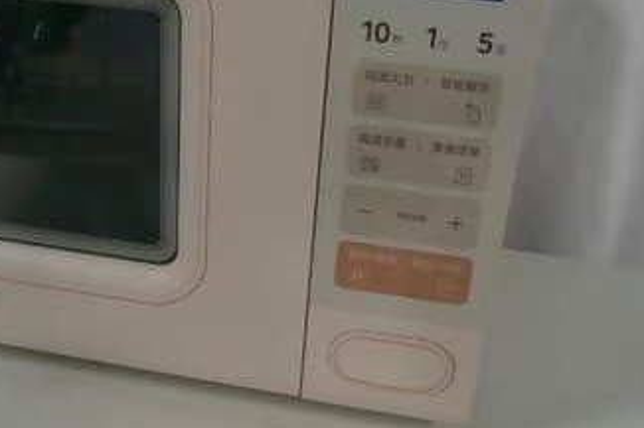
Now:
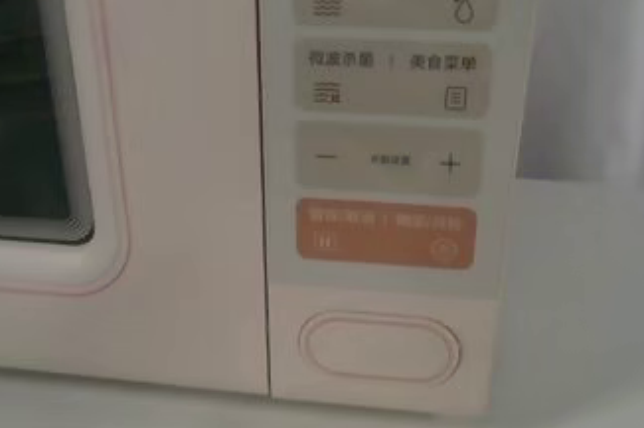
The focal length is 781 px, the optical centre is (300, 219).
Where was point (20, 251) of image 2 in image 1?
[116, 266]
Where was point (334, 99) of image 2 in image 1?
[374, 169]
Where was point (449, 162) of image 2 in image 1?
[455, 222]
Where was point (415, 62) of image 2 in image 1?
[436, 147]
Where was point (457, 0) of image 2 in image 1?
[469, 107]
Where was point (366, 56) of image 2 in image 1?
[400, 140]
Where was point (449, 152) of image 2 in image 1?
[455, 215]
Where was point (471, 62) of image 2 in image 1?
[476, 151]
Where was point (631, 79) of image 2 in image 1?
[609, 174]
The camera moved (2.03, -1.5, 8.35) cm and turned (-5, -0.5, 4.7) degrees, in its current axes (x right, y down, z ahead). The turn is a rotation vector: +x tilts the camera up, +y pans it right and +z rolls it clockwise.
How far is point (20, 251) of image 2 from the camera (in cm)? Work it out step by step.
Match in image 1: (116, 266)
Lens distortion: small
With the camera's turn undone = (116, 266) rotated by (5, 0.5, -4.7) degrees = (125, 212)
Parallax in x = 125 − 20 = 105 px
Pixels from centre = 125 − 300 = -175 px
Depth = (focal length × move right − pixels from centre × move ahead) / parallax = (781 × 2.03 − (-175) × 8.35) / 105 = (1585.43 − (-1461.25)) / 105 = 3046.68 / 105 = 29.0 cm
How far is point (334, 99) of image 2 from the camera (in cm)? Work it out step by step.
Match in image 1: (374, 169)
Lens distortion: small
With the camera's turn undone = (374, 169) rotated by (5, 0.5, -4.7) degrees = (374, 94)
Parallax in x = 374 − 334 = 40 px
Pixels from centre = 374 − 300 = 74 px
Depth = (focal length × move right − pixels from centre × move ahead) / parallax = (781 × 2.03 − 74 × 8.35) / 40 = (1585.43 − 617.9) / 40 = 967.53 / 40 = 24.2 cm
